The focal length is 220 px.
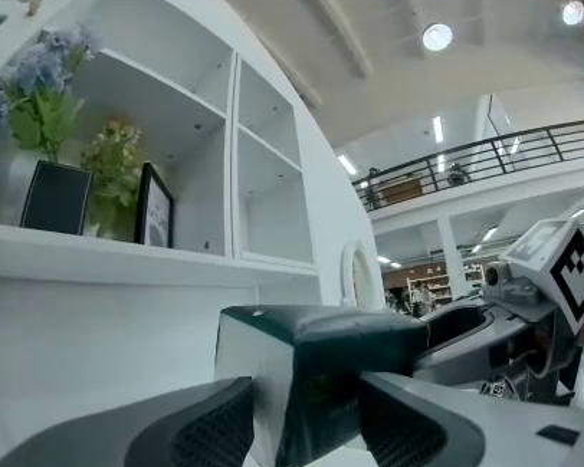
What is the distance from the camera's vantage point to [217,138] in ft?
1.523

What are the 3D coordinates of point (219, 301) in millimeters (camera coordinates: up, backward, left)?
(-191, -590, 213)

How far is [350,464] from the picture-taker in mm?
349

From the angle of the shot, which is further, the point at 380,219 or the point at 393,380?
the point at 380,219

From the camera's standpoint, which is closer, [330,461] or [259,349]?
[259,349]

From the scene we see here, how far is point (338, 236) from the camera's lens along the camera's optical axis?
1522mm

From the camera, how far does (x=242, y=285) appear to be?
0.631m

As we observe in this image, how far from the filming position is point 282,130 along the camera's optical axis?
31.31 inches

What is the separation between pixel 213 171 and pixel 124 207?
20.2 centimetres

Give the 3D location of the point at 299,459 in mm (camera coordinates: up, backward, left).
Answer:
(-102, -66, -3)

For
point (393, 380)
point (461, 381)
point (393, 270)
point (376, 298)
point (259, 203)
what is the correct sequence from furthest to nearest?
point (393, 270)
point (376, 298)
point (259, 203)
point (461, 381)
point (393, 380)

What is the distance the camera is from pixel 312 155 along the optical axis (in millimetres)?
1564

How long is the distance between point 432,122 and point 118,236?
6.557 meters

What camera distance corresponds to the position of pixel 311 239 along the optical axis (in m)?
0.620

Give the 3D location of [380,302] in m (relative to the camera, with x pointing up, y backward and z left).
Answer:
(-0.639, -1.884, -0.843)

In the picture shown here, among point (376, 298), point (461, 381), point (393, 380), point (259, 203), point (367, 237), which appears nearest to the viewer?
point (393, 380)

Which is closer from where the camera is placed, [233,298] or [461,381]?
[461,381]

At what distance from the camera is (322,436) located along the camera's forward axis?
74mm

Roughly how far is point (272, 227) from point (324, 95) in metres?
5.515

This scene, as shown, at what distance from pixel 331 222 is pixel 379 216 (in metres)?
2.790

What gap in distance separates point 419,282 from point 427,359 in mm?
6573

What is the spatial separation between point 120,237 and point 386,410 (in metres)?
0.510

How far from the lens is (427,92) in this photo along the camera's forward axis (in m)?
4.288
